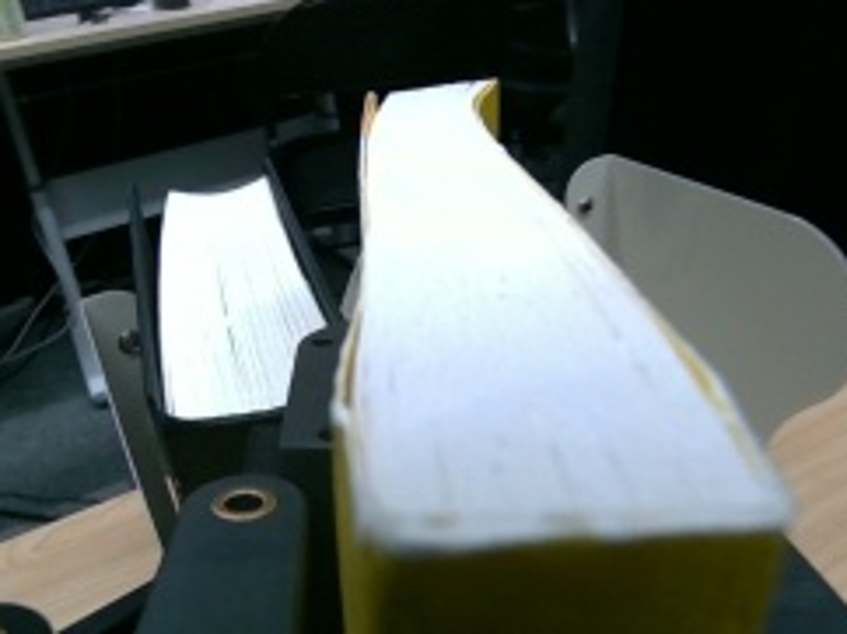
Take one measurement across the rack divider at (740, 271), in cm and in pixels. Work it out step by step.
Real span: about 11.7 cm
Edges: (654, 169), (839, 389)
Span in pixels = sqrt((839 - 654)^2 + (389 - 169)^2) = 287 px
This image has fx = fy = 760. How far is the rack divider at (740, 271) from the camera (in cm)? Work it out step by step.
Depth = focal length * real span / span in pixels = 760 * 11.7 / 287 = 31.0 cm
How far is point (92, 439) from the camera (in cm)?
156.5
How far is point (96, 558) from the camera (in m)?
0.403
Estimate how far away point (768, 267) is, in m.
0.290
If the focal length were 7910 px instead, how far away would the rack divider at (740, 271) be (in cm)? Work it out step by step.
Depth = focal length * real span / span in pixels = 7910 * 11.7 / 287 = 322.5 cm
